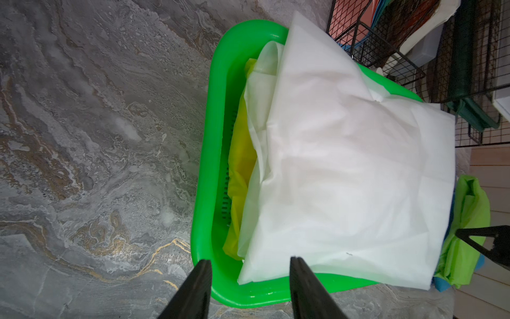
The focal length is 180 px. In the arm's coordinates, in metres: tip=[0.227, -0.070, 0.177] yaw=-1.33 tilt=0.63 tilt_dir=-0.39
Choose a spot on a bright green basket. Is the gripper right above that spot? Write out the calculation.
Bright green basket: pixel (204, 193)
Where the gripper would land: (204, 203)
Offset right in the picture: about -0.014 m
Offset up in the picture: about 0.026 m
Picture right, in the arm's axes = (cos(yaw), sin(yaw)) = (cos(-1.33), sin(-1.33)) = (0.238, -0.971)
Picture up, in the arm's axes = (-sin(yaw), cos(yaw)) = (0.971, 0.238)
Move = offset right * picture right + offset up * picture up = -0.014 * (0.238, -0.971) + 0.026 * (0.971, 0.238) = (0.022, 0.020) m
New position = tip + move = (0.227, -0.070) + (0.022, 0.020) = (0.249, -0.050) m
Distance to move = sqrt(0.022^2 + 0.020^2) = 0.030 m
Lined up (within 0.02 m)? 0.030 >= 0.02, so no
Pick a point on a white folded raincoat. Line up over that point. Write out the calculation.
White folded raincoat: pixel (344, 171)
Where the gripper would land: (204, 203)
Offset right in the picture: about 0.107 m
Offset up in the picture: about 0.043 m
Picture right, in the arm's axes = (cos(yaw), sin(yaw)) = (cos(-1.33), sin(-1.33)) = (0.238, -0.971)
Picture up, in the arm's axes = (-sin(yaw), cos(yaw)) = (0.971, 0.238)
Move = offset right * picture right + offset up * picture up = 0.107 * (0.238, -0.971) + 0.043 * (0.971, 0.238) = (0.067, -0.094) m
New position = tip + move = (0.227, -0.070) + (0.067, -0.094) = (0.294, -0.164) m
Distance to move = sqrt(0.067^2 + (-0.094)^2) = 0.115 m
Lined up to begin with (within 0.02 m)? 0.115 >= 0.02, so no
